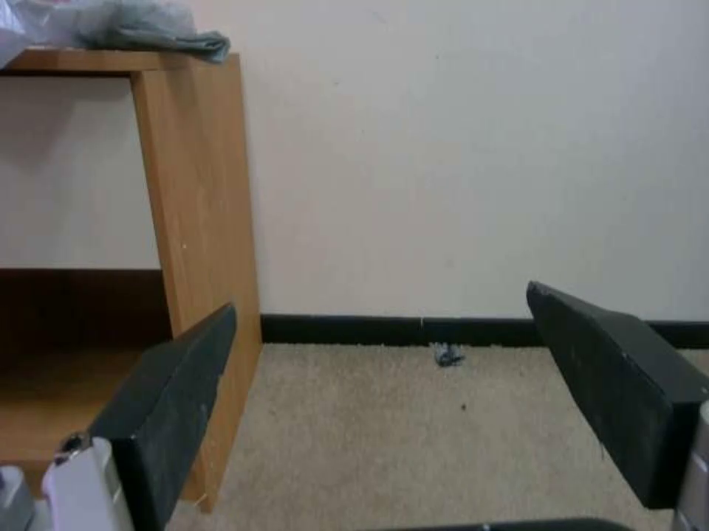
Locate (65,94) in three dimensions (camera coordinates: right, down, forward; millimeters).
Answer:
(-277, -124, 338)

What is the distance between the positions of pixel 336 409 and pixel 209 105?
0.447m

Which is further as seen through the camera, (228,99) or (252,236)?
(252,236)

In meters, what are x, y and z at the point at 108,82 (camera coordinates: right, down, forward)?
(-0.234, -0.132, 0.336)

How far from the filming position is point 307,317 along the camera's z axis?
0.802m

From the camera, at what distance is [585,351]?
0.099 meters

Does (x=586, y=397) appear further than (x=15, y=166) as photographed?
No

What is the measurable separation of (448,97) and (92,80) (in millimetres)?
556

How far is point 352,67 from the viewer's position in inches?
25.78

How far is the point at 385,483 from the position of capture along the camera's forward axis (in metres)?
0.572

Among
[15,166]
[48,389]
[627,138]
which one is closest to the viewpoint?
[15,166]

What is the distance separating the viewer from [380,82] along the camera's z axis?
0.665 m

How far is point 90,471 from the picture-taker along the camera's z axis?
6.7cm

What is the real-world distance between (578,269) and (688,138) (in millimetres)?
277

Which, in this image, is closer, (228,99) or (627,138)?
(228,99)

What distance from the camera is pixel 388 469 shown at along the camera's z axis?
591 mm

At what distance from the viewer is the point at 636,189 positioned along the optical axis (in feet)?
2.469

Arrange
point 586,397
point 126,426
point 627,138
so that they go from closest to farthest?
point 126,426, point 586,397, point 627,138

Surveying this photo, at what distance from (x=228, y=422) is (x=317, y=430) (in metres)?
0.152

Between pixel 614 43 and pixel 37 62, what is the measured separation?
0.854m

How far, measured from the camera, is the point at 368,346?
2.718ft

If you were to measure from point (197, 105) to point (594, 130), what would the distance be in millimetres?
726

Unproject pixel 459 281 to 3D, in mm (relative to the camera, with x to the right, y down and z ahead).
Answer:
(229, 23, 800)
